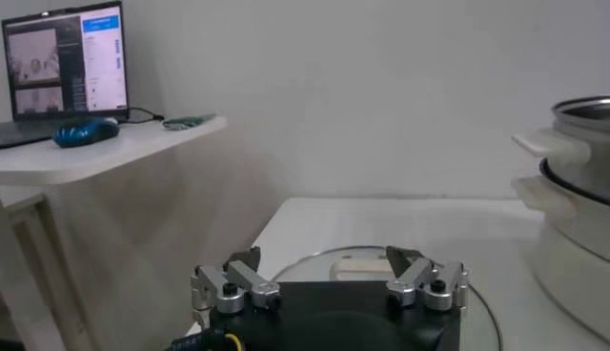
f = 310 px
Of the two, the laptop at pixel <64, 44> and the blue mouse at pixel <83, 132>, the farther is the laptop.
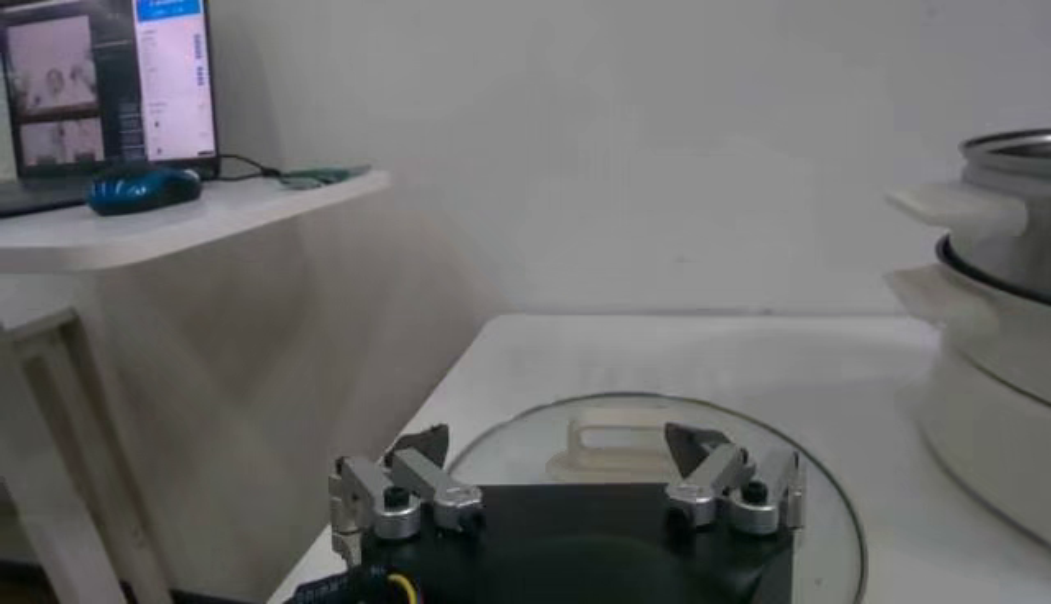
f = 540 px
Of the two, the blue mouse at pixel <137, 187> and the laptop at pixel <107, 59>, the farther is the laptop.
